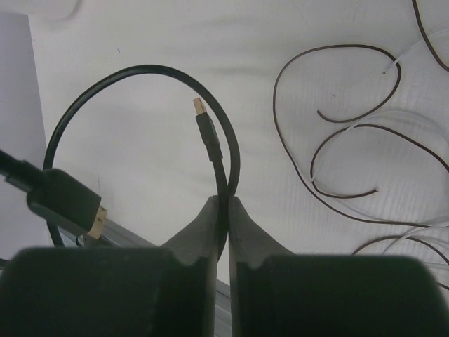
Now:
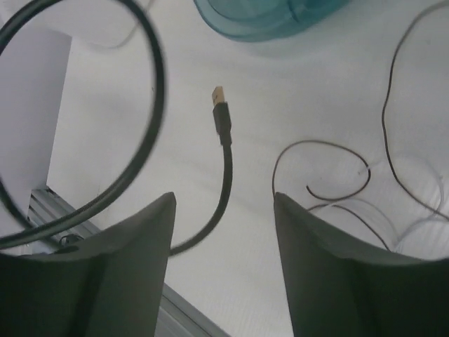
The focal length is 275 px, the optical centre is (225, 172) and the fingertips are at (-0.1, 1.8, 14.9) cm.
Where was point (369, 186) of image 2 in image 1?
[401, 86]
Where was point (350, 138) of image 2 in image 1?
[363, 29]
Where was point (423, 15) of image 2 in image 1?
out of view
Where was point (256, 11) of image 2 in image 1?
out of view
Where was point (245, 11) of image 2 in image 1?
out of view
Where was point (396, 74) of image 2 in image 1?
out of view
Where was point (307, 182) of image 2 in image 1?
[317, 106]
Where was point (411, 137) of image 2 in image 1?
out of view
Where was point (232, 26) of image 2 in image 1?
out of view
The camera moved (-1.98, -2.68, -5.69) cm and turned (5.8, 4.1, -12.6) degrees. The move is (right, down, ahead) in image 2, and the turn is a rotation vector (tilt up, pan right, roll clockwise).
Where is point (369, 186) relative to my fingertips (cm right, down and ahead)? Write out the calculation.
Match in image 1: (401, 86)
Lens distortion: small
Without the rotation = (401, 86) rotated by (-5.8, -4.1, 12.6) degrees = (382, 154)
Parallax in y = 154 - 186 = -32 px
Pixels from centre = 154 - 172 = -18 px
Depth = (focal length * move down - pixels from centre * move ahead) / parallax = (275 * (-2.68) - (-18) * (-5.69)) / (-32) = (-737 - 102.42) / (-32) = -839.42 / (-32) = 26.2 cm
Right of the camera: about 13.9 cm
Down from the camera: about 1.4 cm
From the fingertips = (right, down, depth) - fingertips = (13.9, 1.4, 26.2) - (-0.1, 1.8, 14.9) = (14.0, -0.4, 11.3) cm
Between the fingers? no
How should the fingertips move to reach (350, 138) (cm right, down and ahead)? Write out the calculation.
Match in image 1: (363, 29)
Lens distortion: small
Without the rotation = (363, 29) rotated by (-5.8, -4.1, 12.6) degrees = (357, 95)
Parallax in y = 95 - 138 = -43 px
Pixels from centre = 95 - 172 = -77 px
Depth = (focal length * move down - pixels from centre * move ahead) / parallax = (275 * (-2.68) - (-77) * (-5.69)) / (-43) = (-737 - 438.13) / (-43) = -1175.13 / (-43) = 27.3 cm
Right of the camera = (x - centre x) * depth / focal length = (350 - 225) * 27.3 / 275 = 12.4 cm
Down from the camera = (y - centre y) * depth / focal length = (138 - 172) * 27.3 / 275 = -3.4 cm
From the fingertips = (right, down, depth) - fingertips = (12.4, -3.4, 27.3) - (-0.1, 1.8, 14.9) = (12.5, -5.2, 12.4) cm
Between the fingers? no
